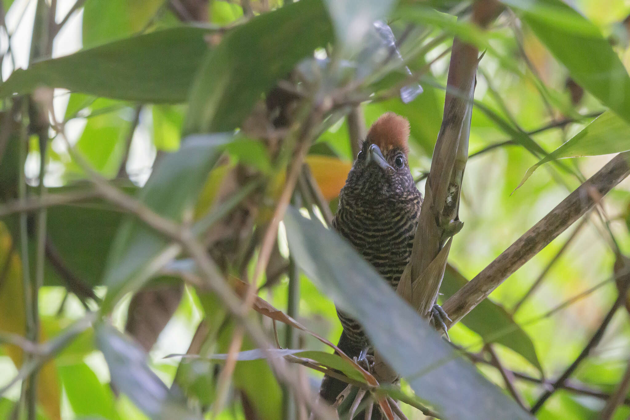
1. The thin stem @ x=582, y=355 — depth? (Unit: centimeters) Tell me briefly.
The distance between the lens and the thin stem @ x=582, y=355 is 47 centimeters.
